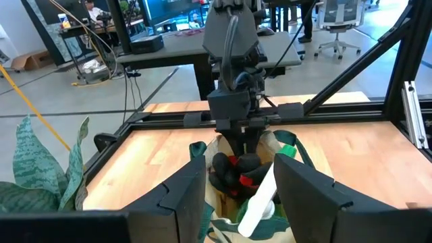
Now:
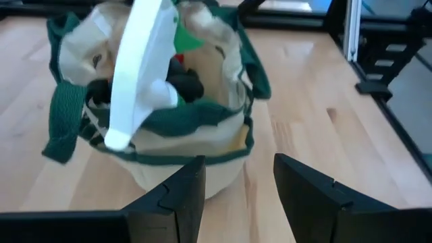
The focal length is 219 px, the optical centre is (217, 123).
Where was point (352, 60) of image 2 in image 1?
[422, 147]
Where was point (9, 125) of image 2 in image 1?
hidden
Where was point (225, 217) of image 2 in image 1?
out of view
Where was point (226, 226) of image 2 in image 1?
out of view
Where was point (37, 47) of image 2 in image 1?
[154, 153]
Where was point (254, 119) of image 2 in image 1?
hidden
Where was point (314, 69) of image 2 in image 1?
[383, 159]
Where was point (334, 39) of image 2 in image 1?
[397, 126]
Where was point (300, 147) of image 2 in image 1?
out of view
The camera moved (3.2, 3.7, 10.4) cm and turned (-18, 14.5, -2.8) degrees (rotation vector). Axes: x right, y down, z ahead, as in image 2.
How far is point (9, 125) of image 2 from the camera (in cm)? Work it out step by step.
Same point in image 1: hidden, so can't triangulate
Estimated depth ~ 28.7 cm
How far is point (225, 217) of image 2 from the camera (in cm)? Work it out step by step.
Same point in image 1: out of view, so can't triangulate
Estimated depth ~ 22.4 cm
